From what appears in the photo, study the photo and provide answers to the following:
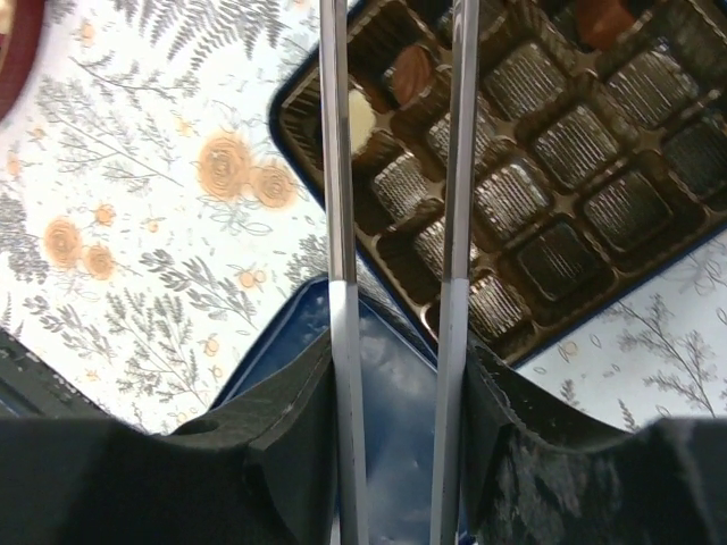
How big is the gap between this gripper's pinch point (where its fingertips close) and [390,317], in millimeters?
156

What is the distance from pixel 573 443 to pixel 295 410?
4.5 cm

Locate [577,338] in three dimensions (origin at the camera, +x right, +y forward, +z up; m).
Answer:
(0.119, 0.263, -0.037)

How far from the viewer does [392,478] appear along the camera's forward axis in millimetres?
318

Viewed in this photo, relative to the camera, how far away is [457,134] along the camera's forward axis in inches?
4.38

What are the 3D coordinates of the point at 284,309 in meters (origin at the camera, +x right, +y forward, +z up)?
(-0.052, 0.331, -0.025)

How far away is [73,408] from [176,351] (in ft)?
0.43

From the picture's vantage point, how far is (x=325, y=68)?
0.11 metres

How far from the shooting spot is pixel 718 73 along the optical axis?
19.8cm

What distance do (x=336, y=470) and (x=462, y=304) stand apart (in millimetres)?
49

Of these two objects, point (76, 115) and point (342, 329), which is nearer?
point (342, 329)

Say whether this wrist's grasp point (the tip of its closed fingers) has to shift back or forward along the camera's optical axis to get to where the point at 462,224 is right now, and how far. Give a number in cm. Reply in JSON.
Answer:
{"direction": "back", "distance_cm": 3.7}

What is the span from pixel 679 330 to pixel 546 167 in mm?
110

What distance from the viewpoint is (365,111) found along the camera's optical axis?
0.26m

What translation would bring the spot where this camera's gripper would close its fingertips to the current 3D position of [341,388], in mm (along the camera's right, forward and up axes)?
(-16, -35, -7)

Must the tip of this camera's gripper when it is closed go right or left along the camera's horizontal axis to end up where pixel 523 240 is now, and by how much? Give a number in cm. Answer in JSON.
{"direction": "right", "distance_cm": 7.6}

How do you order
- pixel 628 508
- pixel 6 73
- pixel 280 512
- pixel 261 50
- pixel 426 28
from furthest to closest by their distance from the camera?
pixel 6 73, pixel 261 50, pixel 426 28, pixel 280 512, pixel 628 508

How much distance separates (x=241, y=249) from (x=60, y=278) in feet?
0.60

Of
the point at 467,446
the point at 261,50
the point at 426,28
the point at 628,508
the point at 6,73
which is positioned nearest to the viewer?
the point at 628,508

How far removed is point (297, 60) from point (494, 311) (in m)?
0.20

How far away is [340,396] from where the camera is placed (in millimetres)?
114

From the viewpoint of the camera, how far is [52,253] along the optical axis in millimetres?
421

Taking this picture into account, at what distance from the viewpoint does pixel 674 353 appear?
9.62 inches

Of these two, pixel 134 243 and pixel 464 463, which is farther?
pixel 134 243

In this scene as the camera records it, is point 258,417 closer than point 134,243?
Yes

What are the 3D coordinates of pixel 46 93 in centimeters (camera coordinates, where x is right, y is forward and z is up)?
(-24.6, 40.1, 13.9)

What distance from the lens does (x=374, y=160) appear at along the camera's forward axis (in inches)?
11.09
